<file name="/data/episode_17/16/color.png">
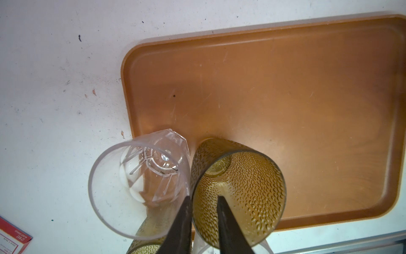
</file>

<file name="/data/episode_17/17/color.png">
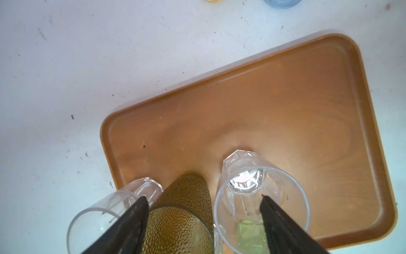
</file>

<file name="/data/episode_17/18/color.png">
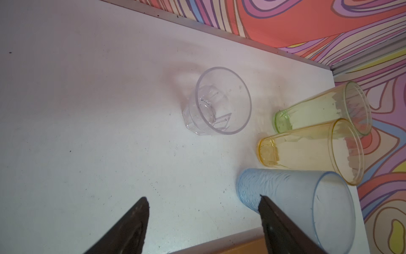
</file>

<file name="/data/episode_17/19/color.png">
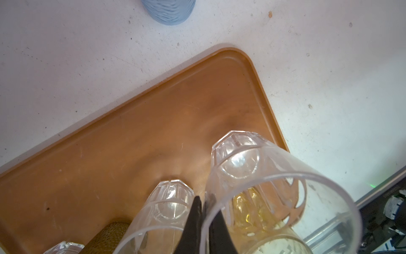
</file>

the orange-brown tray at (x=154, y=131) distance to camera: 19 centimeters
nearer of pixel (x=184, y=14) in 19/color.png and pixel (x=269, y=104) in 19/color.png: pixel (x=184, y=14) in 19/color.png
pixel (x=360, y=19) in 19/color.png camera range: 21 centimeters
